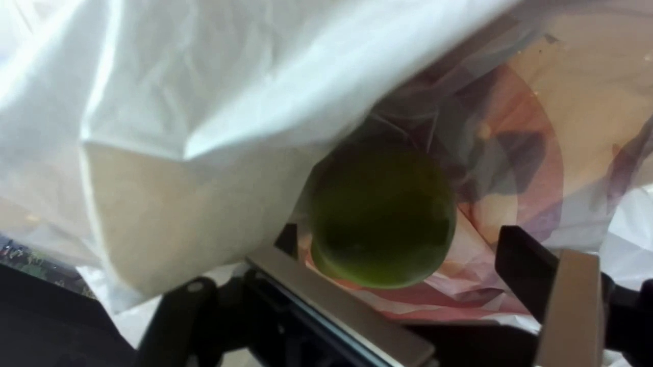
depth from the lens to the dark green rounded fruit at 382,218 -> ~144 mm
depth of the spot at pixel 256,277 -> ~111 mm
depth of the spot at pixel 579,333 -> ~79 mm
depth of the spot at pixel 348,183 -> ~148 mm
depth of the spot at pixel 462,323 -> ~94 mm
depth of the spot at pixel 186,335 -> ~83 mm
